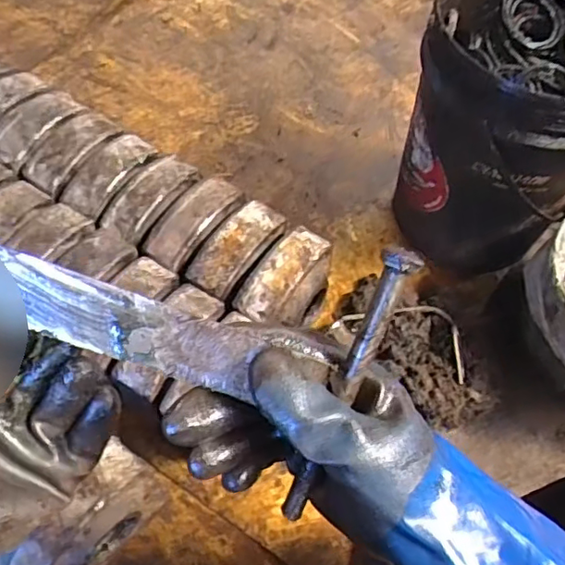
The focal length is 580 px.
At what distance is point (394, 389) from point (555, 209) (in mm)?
780

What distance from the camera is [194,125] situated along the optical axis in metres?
1.210

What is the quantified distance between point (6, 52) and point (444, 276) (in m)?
1.040

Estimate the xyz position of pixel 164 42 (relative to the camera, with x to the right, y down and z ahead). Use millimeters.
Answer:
(-261, -526, 1327)

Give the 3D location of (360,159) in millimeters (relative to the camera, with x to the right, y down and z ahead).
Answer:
(156, -245, 1194)

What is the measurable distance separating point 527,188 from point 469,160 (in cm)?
9.6

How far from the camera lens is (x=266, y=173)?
1164mm

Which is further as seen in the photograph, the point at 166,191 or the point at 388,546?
the point at 166,191

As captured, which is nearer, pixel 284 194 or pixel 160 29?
pixel 284 194

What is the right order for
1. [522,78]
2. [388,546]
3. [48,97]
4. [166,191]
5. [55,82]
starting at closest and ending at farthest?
1. [388,546]
2. [522,78]
3. [166,191]
4. [48,97]
5. [55,82]

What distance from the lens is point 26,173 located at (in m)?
0.897

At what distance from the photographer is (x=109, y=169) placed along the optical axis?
2.892 feet

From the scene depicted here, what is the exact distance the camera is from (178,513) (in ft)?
2.684

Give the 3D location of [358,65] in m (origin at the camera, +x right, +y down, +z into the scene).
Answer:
(0.168, -0.479, 1.334)

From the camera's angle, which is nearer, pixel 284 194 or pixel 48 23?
pixel 284 194

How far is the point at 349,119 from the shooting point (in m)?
1.242

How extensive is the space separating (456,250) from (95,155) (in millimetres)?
602

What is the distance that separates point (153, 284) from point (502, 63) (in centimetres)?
55.8

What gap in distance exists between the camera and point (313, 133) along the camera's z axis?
4.015 ft

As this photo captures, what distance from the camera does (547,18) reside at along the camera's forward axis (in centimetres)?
86.3

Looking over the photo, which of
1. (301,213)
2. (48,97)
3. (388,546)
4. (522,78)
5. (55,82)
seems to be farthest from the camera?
(55,82)

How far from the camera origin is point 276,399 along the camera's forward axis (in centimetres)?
26.7

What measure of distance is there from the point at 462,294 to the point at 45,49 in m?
1.023
